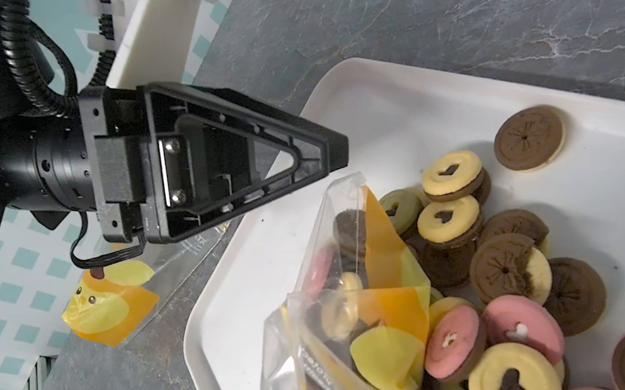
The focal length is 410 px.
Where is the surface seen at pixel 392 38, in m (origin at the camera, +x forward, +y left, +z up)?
(0.336, -0.061, 0.111)

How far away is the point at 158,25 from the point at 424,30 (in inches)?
7.87

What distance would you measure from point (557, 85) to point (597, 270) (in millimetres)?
97

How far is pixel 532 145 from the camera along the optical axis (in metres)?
0.20

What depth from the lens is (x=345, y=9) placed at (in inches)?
15.93

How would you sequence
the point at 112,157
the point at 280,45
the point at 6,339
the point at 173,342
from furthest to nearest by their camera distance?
1. the point at 6,339
2. the point at 280,45
3. the point at 173,342
4. the point at 112,157

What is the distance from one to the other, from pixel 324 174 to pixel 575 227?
113 millimetres

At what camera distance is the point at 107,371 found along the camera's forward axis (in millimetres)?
472

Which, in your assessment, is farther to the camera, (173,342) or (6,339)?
(6,339)

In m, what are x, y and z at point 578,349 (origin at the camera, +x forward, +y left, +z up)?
(0.161, -0.108, -0.059)

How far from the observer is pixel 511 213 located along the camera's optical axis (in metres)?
0.20

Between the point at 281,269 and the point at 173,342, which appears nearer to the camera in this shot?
the point at 281,269

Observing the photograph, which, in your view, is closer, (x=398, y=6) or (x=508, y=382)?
(x=508, y=382)

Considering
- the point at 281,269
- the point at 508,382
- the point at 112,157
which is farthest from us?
the point at 281,269

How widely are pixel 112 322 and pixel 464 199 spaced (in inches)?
14.43

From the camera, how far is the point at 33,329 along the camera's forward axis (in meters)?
0.67

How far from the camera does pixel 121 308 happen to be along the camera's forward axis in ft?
1.32

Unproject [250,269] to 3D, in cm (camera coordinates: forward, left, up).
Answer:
(34.3, 5.3, -6.1)

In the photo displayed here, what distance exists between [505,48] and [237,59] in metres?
0.37

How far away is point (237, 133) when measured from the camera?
18.6cm

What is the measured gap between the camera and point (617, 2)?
0.22 metres

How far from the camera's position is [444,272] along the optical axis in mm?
204

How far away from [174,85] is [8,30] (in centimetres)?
6.5
